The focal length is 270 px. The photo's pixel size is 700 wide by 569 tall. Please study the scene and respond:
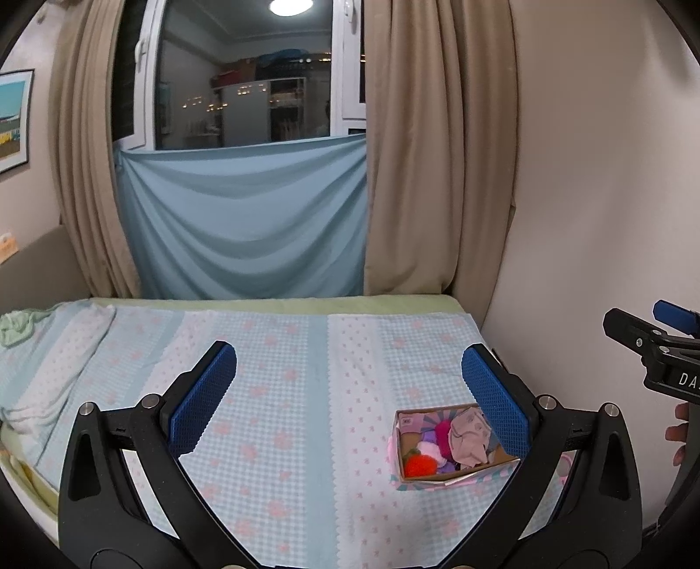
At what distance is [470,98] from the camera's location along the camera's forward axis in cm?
69.3

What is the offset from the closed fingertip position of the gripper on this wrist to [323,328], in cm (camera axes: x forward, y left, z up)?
(80.5, 8.7, -16.0)

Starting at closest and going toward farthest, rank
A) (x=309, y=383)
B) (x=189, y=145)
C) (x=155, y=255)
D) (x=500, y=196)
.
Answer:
(x=309, y=383) < (x=500, y=196) < (x=189, y=145) < (x=155, y=255)

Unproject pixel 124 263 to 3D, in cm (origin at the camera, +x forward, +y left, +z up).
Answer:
(101.0, 112.8, 5.0)

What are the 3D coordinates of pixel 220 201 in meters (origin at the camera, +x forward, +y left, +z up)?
(1.089, 0.574, 0.319)

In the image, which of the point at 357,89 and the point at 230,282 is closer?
the point at 357,89

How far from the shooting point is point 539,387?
2.303 ft

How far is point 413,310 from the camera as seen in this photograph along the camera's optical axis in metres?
1.03

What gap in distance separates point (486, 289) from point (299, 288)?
88.2cm

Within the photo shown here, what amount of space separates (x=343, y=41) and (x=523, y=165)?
82.6 cm

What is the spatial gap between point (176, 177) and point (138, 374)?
851 millimetres

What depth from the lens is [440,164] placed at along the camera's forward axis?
803 mm

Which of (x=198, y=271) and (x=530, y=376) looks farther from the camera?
(x=198, y=271)

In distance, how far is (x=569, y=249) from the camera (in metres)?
0.58

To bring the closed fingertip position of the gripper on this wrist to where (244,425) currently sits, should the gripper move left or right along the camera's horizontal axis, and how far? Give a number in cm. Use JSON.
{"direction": "left", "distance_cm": 27.0}

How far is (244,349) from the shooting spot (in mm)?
830

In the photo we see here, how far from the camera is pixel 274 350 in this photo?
83.6 cm

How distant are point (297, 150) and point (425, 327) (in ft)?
2.81

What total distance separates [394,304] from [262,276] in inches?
25.66

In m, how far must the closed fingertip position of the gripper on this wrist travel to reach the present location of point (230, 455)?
0.62

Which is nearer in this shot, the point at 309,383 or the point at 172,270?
the point at 309,383

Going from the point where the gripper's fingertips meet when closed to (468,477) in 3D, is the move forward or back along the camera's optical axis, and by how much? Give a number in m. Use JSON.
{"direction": "forward", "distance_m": 0.308}

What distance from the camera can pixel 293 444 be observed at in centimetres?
55.2

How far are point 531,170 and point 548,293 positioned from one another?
0.41 meters

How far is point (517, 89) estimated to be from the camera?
0.64 m

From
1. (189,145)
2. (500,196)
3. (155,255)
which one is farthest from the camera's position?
(155,255)

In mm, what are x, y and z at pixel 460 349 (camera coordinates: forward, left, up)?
(833, -374, -256)
